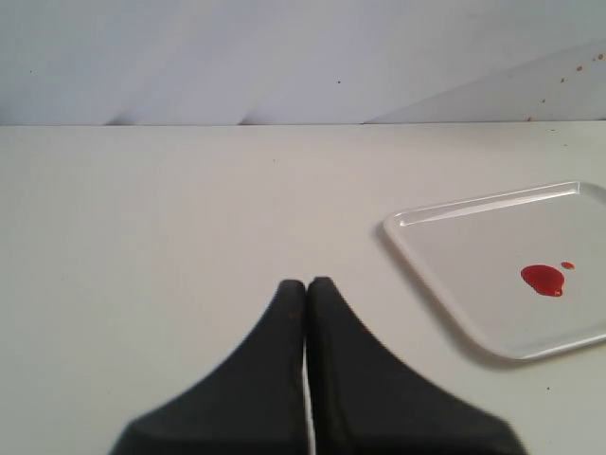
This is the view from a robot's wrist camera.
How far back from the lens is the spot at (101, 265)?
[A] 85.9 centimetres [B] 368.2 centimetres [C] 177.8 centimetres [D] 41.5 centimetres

D

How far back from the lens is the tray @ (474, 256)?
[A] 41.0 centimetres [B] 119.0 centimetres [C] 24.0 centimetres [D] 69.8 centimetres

A

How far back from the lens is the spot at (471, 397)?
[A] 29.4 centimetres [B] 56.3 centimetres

A

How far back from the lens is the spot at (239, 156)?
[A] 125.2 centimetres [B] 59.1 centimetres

B

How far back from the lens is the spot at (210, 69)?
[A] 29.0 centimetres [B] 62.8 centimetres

B

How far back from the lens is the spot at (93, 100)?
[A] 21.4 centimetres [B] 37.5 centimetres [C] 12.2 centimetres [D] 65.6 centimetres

D

